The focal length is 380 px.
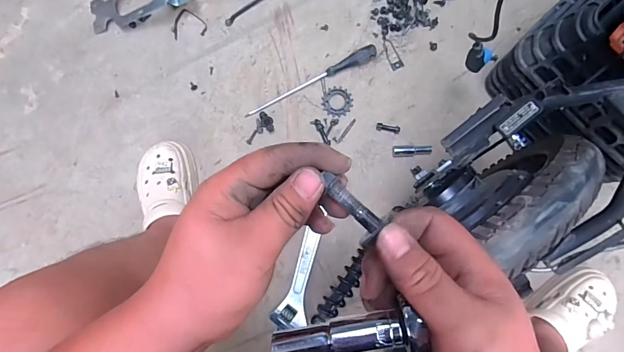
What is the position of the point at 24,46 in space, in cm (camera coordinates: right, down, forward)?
(-66.9, -30.1, 88.3)

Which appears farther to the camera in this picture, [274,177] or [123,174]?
[123,174]

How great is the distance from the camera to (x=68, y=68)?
868mm

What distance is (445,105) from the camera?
80.2 centimetres

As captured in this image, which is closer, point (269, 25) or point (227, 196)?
point (227, 196)

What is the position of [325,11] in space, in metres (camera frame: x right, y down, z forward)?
(0.030, -0.363, 0.838)

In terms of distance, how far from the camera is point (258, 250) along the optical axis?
0.201 metres

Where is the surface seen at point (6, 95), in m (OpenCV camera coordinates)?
(-0.696, -0.184, 0.865)

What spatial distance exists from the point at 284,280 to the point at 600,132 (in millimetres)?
632

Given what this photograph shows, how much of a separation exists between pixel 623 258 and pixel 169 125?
97.1 centimetres

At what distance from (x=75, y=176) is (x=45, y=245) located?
15.7 cm

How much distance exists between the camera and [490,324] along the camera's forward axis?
7.05 inches

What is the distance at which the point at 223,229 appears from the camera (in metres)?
0.203

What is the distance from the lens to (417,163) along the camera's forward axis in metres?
0.785

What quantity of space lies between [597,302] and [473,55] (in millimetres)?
497

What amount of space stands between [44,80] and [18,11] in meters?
0.185

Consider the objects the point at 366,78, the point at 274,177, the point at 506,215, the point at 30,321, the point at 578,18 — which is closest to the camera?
the point at 274,177

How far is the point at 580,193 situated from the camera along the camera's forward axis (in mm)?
402

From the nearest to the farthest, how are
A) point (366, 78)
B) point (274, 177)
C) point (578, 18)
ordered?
point (274, 177), point (578, 18), point (366, 78)

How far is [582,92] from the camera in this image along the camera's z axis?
49.6 cm

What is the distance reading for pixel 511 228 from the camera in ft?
1.292

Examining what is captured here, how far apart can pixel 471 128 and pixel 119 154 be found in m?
0.718

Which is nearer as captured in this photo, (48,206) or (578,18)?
(578,18)
